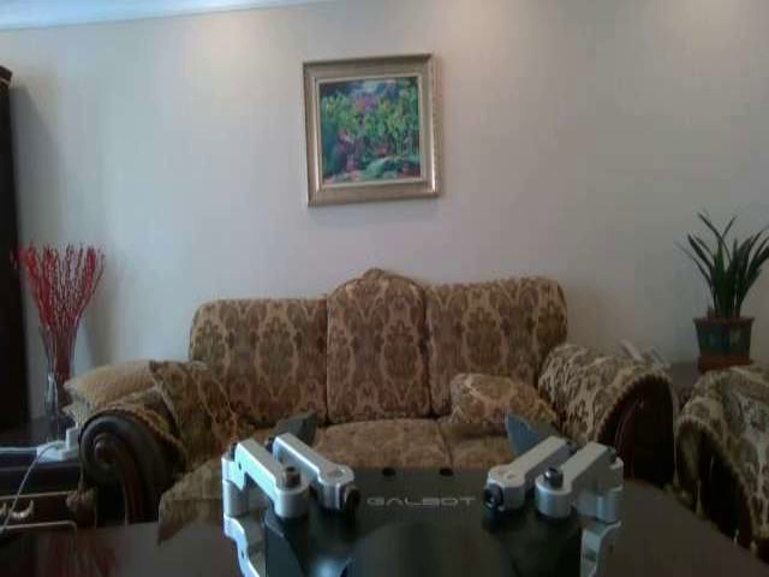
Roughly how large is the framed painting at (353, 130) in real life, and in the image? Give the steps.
Real span ≈ 77.4 cm
Edge pixels: (306, 132), (434, 127)
Span in pixels = sqrt((434 - 306)^2 + (132 - 127)^2) = 128 px
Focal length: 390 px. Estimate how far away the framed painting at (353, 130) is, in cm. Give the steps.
Distance from the camera = focal length * real span / span in pixels = 390 * 77.4 / 128 = 235.8 cm
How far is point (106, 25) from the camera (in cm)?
235.9
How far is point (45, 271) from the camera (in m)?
2.18
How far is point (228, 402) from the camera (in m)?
1.85
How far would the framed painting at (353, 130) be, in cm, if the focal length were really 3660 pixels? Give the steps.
Distance from the camera = focal length * real span / span in pixels = 3660 * 77.4 / 128 = 2213.2 cm
